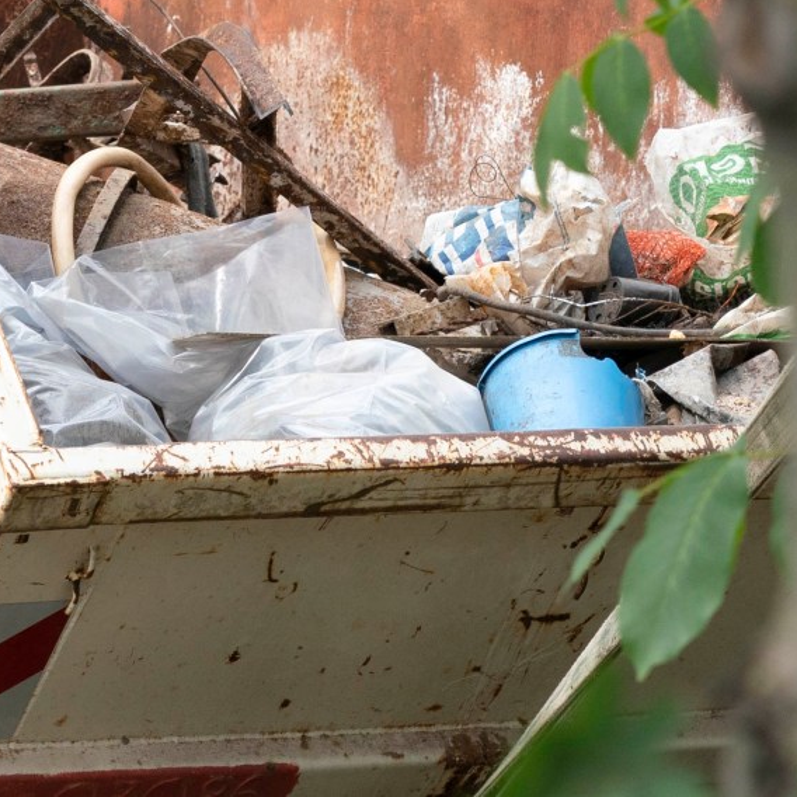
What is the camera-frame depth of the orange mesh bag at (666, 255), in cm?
899.6
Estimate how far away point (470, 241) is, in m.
9.207
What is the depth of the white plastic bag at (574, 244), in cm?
883.6
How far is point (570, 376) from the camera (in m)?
8.057
